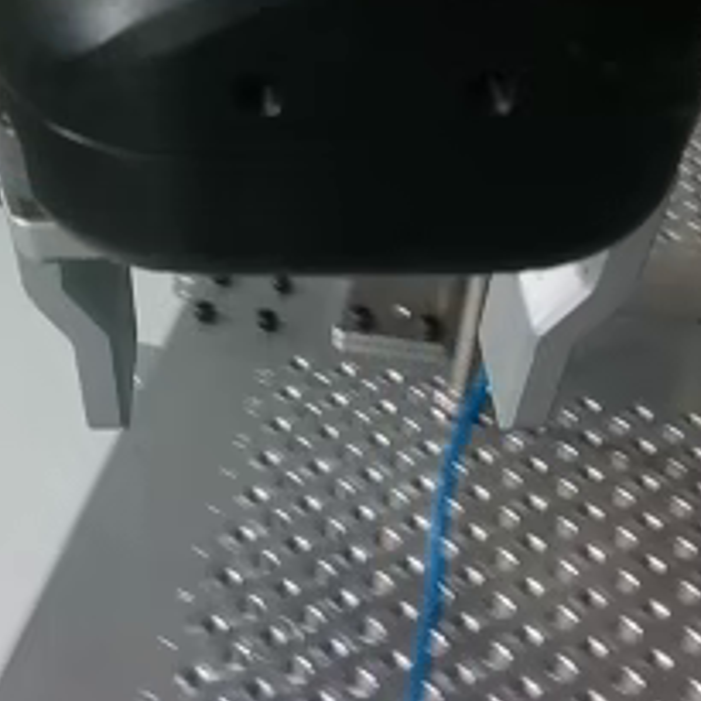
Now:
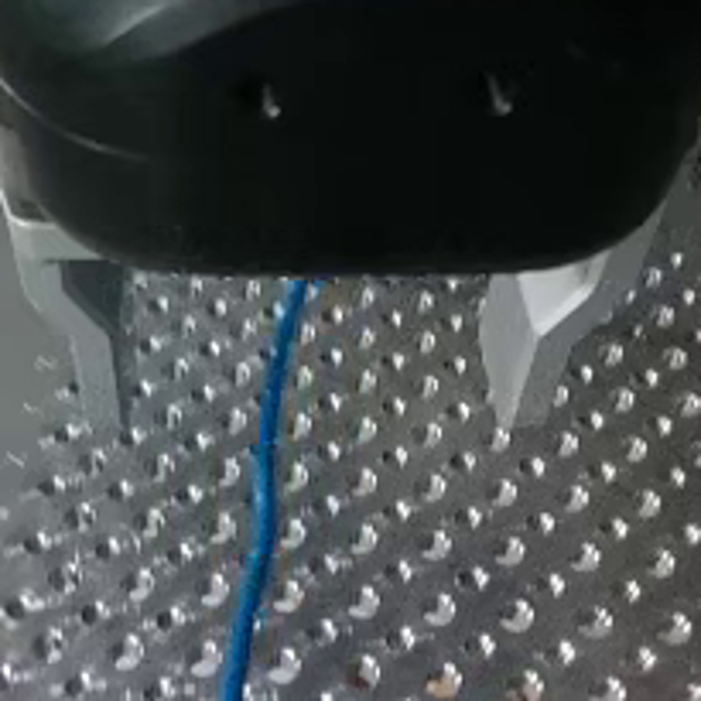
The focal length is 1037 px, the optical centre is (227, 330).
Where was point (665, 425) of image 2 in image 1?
out of view
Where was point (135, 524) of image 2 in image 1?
[294, 618]
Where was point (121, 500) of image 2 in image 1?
[286, 597]
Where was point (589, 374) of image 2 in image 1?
out of view
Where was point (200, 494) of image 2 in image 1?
[355, 599]
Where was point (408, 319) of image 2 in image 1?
[551, 467]
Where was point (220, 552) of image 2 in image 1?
[370, 651]
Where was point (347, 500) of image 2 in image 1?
[485, 621]
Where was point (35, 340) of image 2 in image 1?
[221, 452]
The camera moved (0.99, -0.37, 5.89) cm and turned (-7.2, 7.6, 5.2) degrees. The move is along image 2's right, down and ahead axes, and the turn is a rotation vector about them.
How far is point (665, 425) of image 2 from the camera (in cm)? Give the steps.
Same point in image 1: out of view, so can't triangulate
Estimated depth ≈ 32.0 cm
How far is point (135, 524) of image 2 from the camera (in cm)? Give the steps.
Same point in image 1: (294, 618)
Lens distortion: small
Without the rotation = (294, 618) rotated by (7.2, -7.6, -5.2) degrees = (176, 481)
Parallax in y = 481 - 524 = -43 px
Pixels from centre = 481 - 330 = 151 px
Depth = (focal length × move down - pixels from centre × move ahead) / parallax = (1037 × (-0.37) - 151 × 5.89) / (-43) = (-383.69 - 889.39) / (-43) = -1273.08 / (-43) = 29.6 cm
